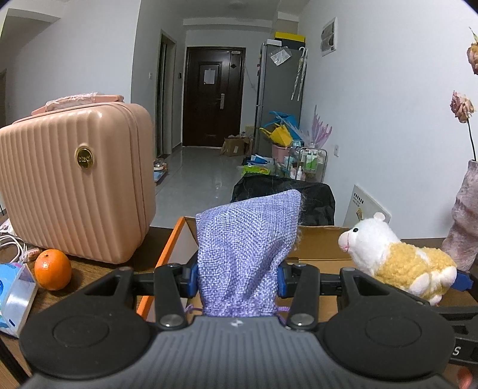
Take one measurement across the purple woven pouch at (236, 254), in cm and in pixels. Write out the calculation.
Real size ≈ 5.3 cm
Endpoints: (198, 256), (289, 252)
Apparent size = sqrt((289 - 198)^2 + (256 - 252)^2) = 91 px
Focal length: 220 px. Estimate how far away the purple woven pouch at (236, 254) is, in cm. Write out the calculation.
Depth = focal length * real size / apparent size = 220 * 5.3 / 91 = 12.8 cm
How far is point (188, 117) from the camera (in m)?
4.339
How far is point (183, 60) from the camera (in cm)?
376.8
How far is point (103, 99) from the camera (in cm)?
26.8
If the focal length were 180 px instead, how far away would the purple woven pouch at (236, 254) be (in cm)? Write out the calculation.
Depth = focal length * real size / apparent size = 180 * 5.3 / 91 = 10.5 cm
